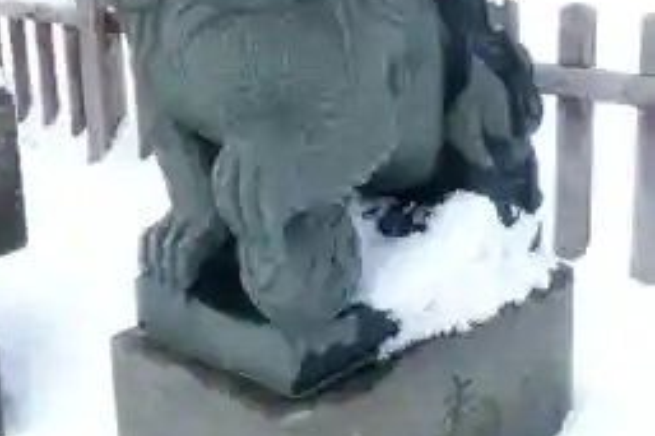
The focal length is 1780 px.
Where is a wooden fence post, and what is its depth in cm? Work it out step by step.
Position in the image: (574, 136)
Edges: (572, 258), (579, 6)
Span in the image = √((579 − 572)² + (258 − 6)²) = 252 px
Physical span ≈ 60.4 cm
Depth = focal length × physical span / span in the image = 1780 × 60.4 / 252 = 426.6 cm
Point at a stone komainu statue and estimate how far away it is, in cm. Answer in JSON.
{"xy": [296, 6], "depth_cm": 201.4}
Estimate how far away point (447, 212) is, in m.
2.387
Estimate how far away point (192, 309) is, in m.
2.248
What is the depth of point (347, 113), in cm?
208.0
